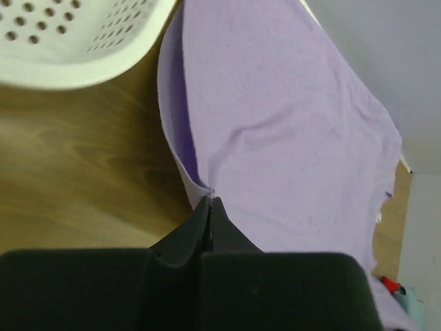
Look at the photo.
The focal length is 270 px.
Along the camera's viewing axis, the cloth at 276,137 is 36.5 centimetres out.
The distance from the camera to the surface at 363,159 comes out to 55.8 centimetres.
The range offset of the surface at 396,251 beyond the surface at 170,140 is 51.7 centimetres.
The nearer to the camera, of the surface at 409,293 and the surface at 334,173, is the surface at 334,173.
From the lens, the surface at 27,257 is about 3.3 centimetres away.
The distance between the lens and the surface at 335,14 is 42.6 centimetres.
